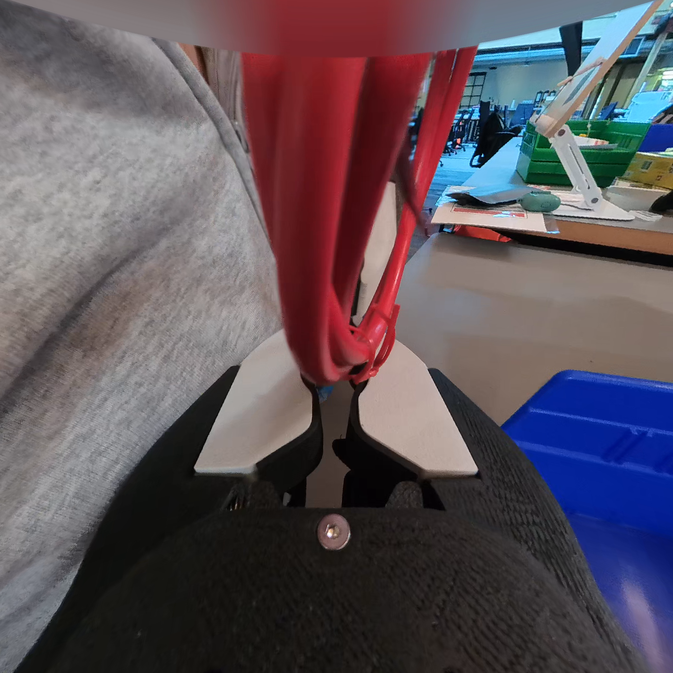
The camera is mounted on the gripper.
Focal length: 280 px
Query: What's the camera depth reading for the surface at (x=565, y=443), in metres?
Result: 0.149
Query: Is the surface at (x=177, y=375) or is the surface at (x=327, y=470) the farther one from the camera?
Result: surface at (x=327, y=470)
Query: How far does the camera sit from the surface at (x=499, y=473), in metres?
Result: 0.063
Query: Can you tell how far the surface at (x=485, y=363) is from the camera, in metres?
Result: 0.283
Query: Say which is nearer to the lens: the surface at (x=276, y=485) or the surface at (x=490, y=95).
Result: surface at (x=276, y=485)
